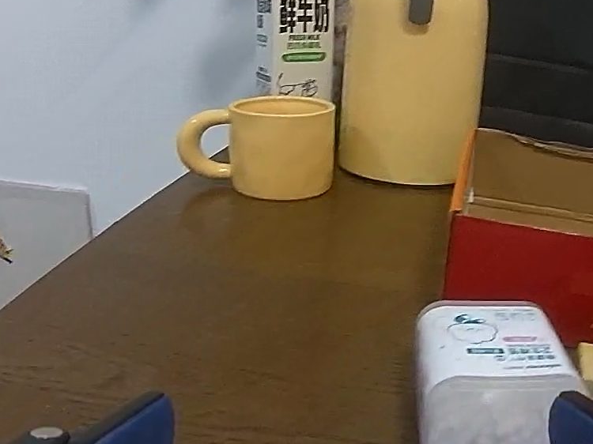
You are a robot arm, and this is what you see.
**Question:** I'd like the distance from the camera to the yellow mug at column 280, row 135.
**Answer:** From the lens, the yellow mug at column 280, row 135 is about 48.6 centimeters away.

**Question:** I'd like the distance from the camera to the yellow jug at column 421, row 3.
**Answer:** From the lens, the yellow jug at column 421, row 3 is about 47.4 centimeters away.

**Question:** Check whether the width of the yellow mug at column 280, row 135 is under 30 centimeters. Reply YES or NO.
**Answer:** YES

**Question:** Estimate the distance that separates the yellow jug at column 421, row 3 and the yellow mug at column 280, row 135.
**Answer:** The Euclidean distance from the yellow jug at column 421, row 3 to the yellow mug at column 280, row 135 measures 16.6 centimeters.

